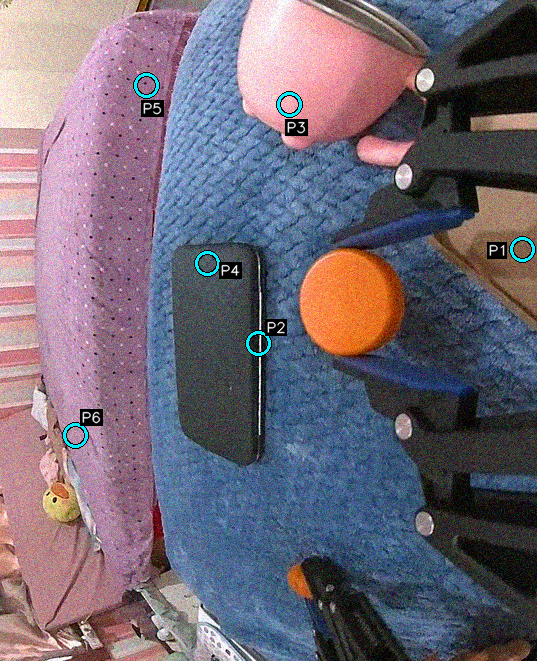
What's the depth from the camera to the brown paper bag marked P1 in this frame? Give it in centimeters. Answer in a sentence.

It's roughly 9.9 cm from the lens.

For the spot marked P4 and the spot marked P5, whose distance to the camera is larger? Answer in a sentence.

My answer is the spot marked P5.

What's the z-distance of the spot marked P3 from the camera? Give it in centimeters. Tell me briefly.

Roughly 11.1 cm.

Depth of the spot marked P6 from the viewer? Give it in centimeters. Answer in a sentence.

It's about 107.4 cm away.

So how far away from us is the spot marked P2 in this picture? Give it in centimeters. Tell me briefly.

20.6 cm.

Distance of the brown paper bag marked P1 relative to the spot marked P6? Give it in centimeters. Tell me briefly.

Estimated: 135.0 cm.

